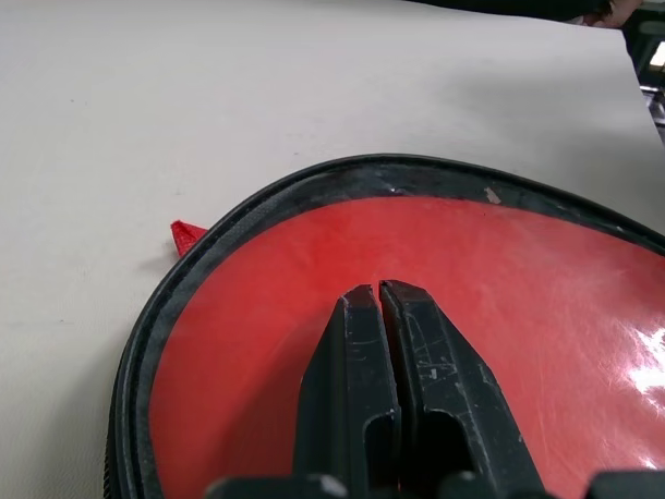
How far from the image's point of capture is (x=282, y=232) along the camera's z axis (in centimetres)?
13.2

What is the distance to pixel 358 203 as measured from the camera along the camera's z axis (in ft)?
0.475

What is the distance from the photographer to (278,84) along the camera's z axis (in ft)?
0.840

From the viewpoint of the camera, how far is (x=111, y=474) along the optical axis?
0.078 m

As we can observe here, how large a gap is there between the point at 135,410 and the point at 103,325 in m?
0.040

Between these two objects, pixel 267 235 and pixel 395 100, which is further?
pixel 395 100

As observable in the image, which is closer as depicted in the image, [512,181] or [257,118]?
[512,181]

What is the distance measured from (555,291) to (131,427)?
118mm

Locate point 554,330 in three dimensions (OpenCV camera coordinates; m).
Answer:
(0.061, 0.023, 0.117)

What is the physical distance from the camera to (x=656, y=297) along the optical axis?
13.1 centimetres

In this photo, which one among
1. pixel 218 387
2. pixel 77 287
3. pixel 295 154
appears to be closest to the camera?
pixel 218 387

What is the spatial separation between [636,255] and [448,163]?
0.072 m

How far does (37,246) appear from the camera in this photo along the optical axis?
0.458 feet

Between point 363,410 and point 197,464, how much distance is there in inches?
1.72

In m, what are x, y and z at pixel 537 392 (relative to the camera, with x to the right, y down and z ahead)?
(0.050, 0.035, 0.104)

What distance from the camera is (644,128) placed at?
10.09 inches

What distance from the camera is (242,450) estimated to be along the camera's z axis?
8.6 cm

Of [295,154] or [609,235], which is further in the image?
[295,154]

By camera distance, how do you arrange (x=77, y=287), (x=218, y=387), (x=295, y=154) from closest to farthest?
(x=218, y=387), (x=77, y=287), (x=295, y=154)

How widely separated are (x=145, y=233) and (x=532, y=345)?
128mm

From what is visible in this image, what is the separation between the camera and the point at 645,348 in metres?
0.117

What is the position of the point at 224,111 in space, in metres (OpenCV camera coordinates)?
(-0.057, -0.073, 0.225)

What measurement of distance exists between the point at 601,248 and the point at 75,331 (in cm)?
16.7
